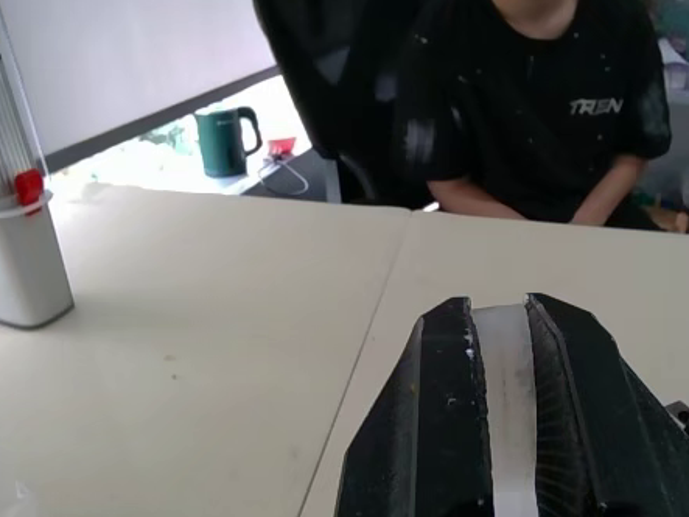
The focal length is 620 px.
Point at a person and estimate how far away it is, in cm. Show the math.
Pixel: (538, 81)
Edges: (400, 63), (661, 63)
Size in the image = 661 - 400 = 261 px
Real size: about 38.9 cm
Distance from the camera = focal length * real size / size in the image = 620 * 38.9 / 261 = 92.4 cm
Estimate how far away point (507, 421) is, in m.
0.090
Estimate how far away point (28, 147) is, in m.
0.433
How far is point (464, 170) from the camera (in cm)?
92.9
